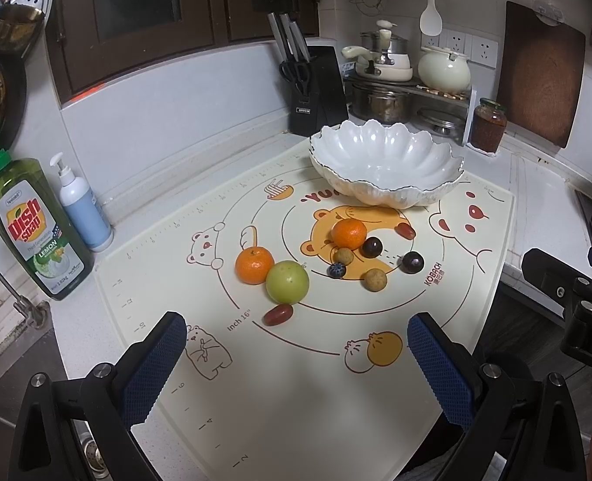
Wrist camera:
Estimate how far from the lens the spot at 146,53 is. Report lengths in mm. ~387 mm
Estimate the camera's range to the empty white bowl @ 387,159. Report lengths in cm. ~53.1 cm
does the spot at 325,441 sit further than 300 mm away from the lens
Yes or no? no
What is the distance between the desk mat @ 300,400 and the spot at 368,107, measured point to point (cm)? ~75.6 cm
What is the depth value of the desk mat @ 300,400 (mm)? ~224 mm
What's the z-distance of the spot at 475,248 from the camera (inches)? ~13.6 in
